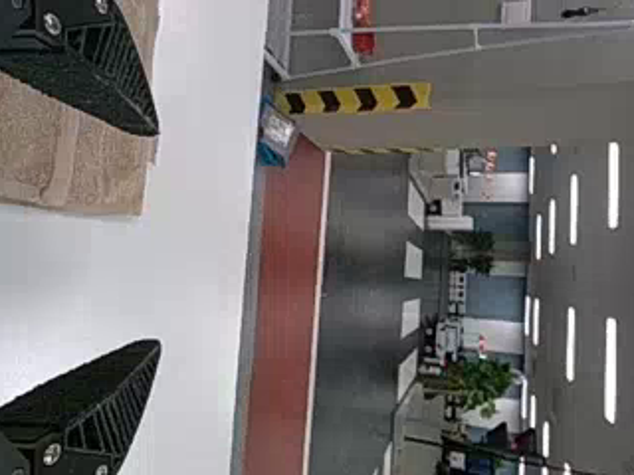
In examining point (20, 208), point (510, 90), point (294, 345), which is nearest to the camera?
point (20, 208)

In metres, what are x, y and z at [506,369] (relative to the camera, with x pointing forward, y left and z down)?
(8.859, -3.951, 2.753)

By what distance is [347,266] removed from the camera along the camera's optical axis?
372.6cm

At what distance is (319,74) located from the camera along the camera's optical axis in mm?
2156

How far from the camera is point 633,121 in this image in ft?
6.690

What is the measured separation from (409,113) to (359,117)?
0.854ft

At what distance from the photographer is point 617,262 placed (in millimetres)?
5297

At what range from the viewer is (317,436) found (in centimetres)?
313.5

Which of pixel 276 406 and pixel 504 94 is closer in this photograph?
pixel 504 94

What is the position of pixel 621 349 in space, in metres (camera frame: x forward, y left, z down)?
(5.032, -3.648, 1.344)

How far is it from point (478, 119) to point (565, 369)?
7.521 m

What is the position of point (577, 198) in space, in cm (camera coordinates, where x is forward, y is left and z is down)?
(752.6, -465.5, -69.1)

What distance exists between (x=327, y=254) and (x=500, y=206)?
11.520 m

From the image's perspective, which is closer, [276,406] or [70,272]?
[70,272]

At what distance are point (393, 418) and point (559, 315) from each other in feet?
15.792

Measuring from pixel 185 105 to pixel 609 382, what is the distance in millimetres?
6435

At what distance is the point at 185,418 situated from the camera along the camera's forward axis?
1.251ft

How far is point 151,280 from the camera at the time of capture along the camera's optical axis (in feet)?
1.106

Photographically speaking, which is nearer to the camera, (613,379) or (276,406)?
(276,406)

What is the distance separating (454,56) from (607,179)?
528.6 centimetres

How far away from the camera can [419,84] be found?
1.993 meters

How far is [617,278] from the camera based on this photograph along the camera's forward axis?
527.2 cm

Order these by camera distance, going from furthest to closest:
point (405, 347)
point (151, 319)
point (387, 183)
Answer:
point (405, 347)
point (387, 183)
point (151, 319)
